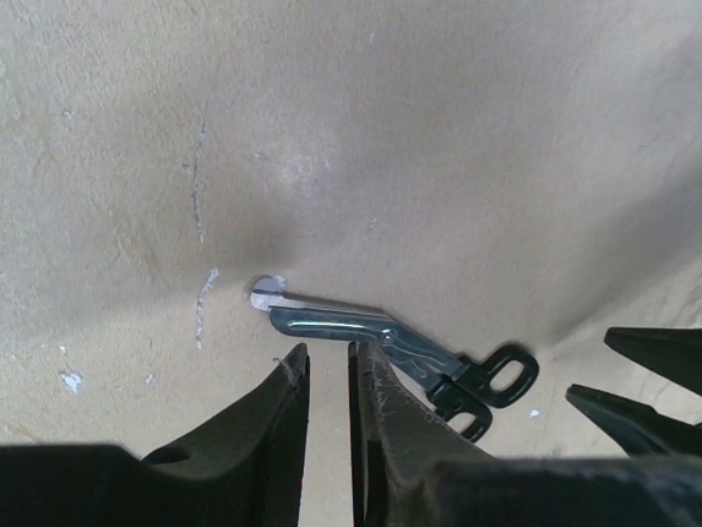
Comparing how far the surface at (374, 390) and the surface at (313, 485) are from the camera, the farther is the surface at (313, 485).
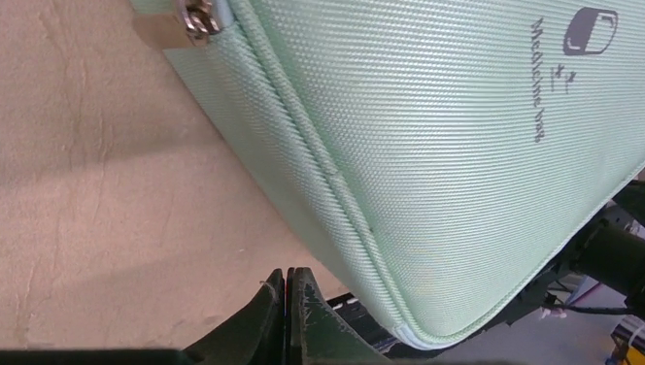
Comparing how far the surface at (21, 37) and the surface at (583, 293) are from the camera, the farther is the surface at (583, 293).
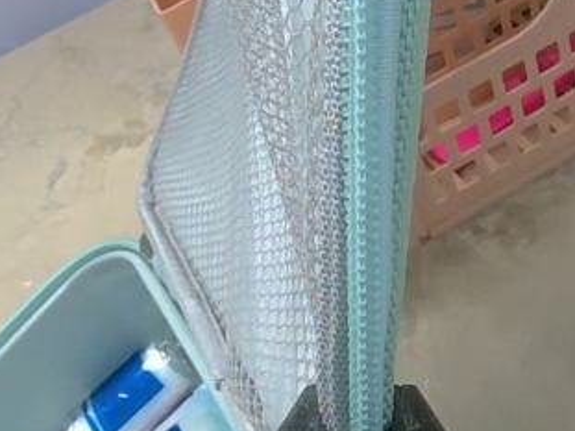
Comparing how far the surface at (494, 356) and the surface at (370, 148) are from the camera, the farther is the surface at (494, 356).
